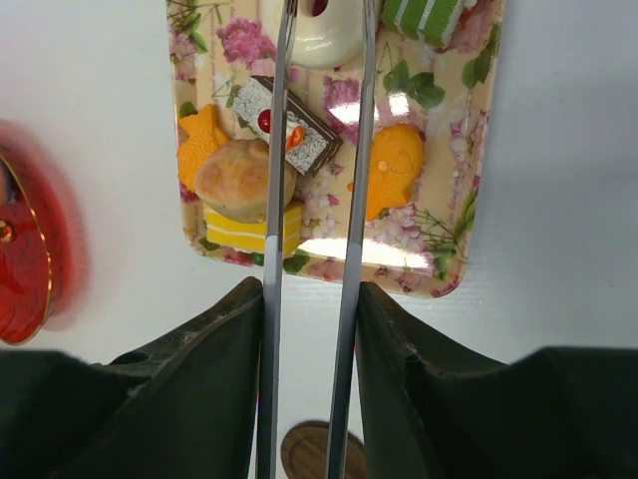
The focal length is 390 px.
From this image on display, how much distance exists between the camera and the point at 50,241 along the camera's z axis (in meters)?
0.362

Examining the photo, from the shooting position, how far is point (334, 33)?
20.8 cm

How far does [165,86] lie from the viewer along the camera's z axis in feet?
0.987

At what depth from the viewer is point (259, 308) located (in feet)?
0.405

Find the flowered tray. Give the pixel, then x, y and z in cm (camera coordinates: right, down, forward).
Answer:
[439, 270], at (8.0, 2.3, 25.6)

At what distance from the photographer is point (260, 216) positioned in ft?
0.794

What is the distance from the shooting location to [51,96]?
1.154 feet

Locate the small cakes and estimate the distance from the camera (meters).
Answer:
[244,180], 0.231 meters

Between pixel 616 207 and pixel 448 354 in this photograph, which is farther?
pixel 616 207

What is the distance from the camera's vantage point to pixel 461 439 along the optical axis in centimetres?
5.1

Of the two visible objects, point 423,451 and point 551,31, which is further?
point 551,31

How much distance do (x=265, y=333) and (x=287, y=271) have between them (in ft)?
0.530

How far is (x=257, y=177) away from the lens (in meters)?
0.232

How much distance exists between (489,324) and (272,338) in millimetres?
184

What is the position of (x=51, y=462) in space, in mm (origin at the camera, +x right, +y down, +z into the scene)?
(-23, 19, 33)

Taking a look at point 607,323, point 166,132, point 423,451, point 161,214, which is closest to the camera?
point 423,451

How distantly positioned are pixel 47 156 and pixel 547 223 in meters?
0.428

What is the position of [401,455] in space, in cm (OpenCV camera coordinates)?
(1.6, 4.1, 7.4)
